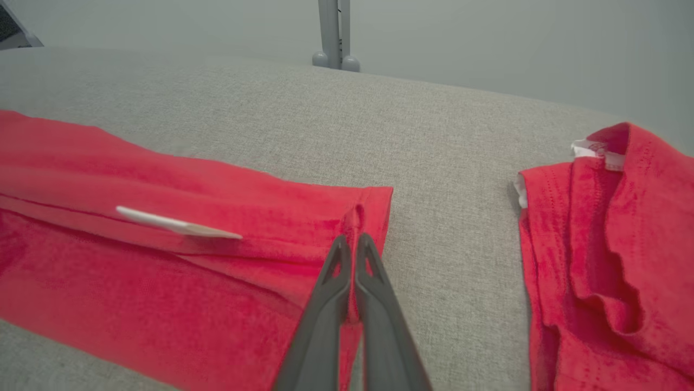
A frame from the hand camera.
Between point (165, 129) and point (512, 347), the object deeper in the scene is point (165, 129).
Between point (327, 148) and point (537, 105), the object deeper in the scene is point (537, 105).
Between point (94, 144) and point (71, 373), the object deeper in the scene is point (94, 144).
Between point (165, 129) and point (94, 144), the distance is 2 in.
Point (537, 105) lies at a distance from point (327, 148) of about 9 in.
